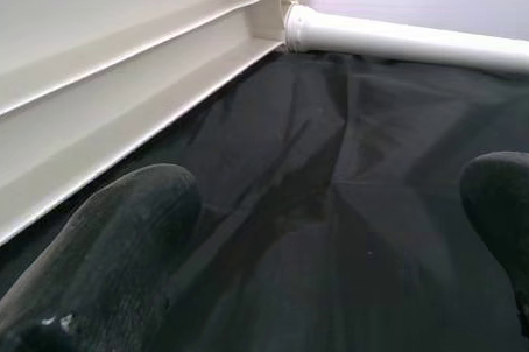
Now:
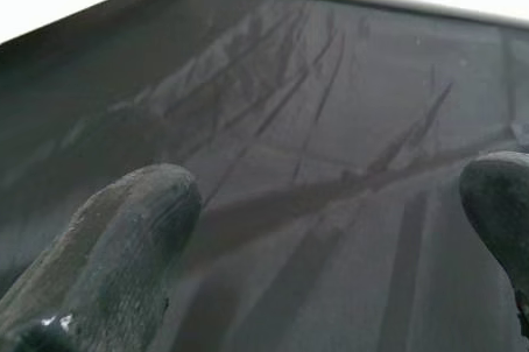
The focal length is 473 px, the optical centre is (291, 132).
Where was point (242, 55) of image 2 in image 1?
hidden
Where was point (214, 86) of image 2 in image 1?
hidden
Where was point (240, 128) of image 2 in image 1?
hidden
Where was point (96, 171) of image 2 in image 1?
out of view
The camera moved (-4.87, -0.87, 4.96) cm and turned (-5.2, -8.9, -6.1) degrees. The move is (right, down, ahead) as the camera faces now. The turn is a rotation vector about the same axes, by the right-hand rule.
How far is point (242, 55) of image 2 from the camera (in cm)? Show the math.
Same point in image 1: hidden, so can't triangulate
Depth by eye ≈ 32.8 cm
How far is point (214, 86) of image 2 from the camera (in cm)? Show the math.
Same point in image 1: hidden, so can't triangulate
Depth by eye ≈ 28.9 cm
